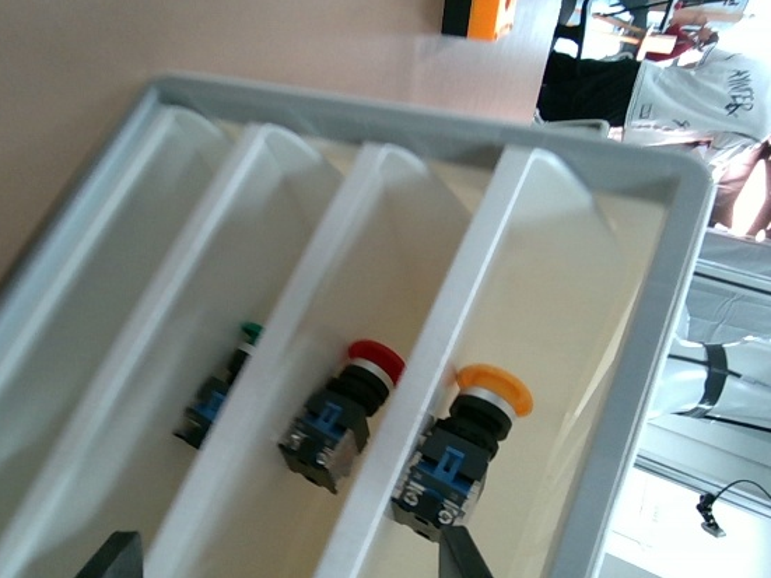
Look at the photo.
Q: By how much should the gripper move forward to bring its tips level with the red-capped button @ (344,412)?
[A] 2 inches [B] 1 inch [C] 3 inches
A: C
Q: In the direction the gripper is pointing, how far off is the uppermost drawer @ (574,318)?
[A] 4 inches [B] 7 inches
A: A
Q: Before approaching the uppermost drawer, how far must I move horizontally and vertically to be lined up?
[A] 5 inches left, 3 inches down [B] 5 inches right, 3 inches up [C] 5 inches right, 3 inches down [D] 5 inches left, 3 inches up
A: B
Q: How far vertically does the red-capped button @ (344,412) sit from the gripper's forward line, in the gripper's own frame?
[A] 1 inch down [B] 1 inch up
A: B
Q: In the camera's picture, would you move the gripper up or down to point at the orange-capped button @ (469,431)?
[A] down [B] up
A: B
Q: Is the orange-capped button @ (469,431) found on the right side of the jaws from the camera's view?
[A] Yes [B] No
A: A
